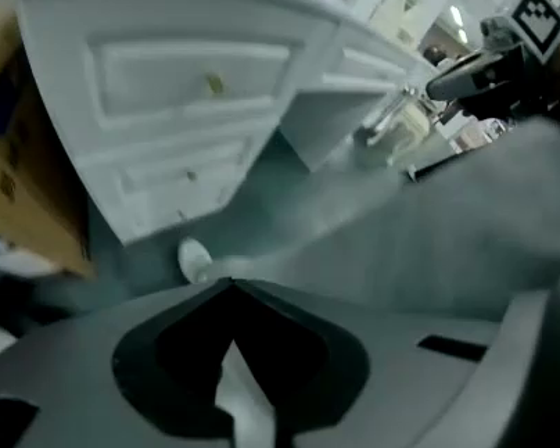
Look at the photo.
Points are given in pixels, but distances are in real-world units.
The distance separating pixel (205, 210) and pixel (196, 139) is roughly 470 mm.
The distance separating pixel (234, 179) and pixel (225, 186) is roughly 41 mm.
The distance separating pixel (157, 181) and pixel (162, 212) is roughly 208 mm.
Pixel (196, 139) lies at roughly 326 mm from the camera.
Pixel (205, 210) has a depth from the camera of 765 mm.
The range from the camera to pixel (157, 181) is 383 mm.
